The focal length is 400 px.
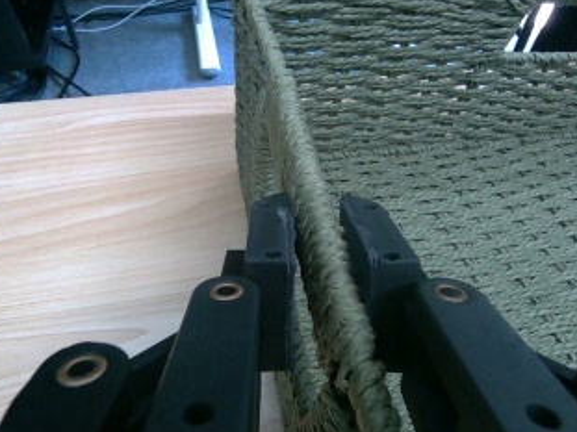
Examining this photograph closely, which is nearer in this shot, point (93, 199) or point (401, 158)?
point (93, 199)

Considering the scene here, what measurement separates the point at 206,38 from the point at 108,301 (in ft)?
4.852

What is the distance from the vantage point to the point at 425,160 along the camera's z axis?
0.849ft

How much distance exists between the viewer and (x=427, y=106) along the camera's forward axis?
247mm

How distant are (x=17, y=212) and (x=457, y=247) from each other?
0.244 m

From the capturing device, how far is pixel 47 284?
19.4 cm

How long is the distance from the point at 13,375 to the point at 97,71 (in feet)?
4.706

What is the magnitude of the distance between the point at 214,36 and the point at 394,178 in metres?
1.521

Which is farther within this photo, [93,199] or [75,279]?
[93,199]

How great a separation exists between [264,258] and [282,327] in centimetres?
1.5

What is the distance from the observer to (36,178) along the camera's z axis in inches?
9.35

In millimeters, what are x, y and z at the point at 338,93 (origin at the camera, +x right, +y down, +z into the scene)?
(28, -69, 226)

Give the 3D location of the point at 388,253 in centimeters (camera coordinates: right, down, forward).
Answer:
(2.0, 0.7, 8.0)

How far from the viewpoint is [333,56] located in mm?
207

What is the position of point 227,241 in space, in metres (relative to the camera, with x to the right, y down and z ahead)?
(-0.034, 0.014, 0.219)

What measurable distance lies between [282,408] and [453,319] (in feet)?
0.385

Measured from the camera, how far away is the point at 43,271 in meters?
0.198

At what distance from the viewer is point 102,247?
21.0 centimetres

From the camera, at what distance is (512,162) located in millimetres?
265

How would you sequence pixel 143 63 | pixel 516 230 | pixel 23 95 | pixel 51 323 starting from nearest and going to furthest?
pixel 51 323 < pixel 516 230 < pixel 23 95 < pixel 143 63

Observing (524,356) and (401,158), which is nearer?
(524,356)

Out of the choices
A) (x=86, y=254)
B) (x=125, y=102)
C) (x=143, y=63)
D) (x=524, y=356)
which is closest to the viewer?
(x=524, y=356)

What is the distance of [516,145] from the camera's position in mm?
276
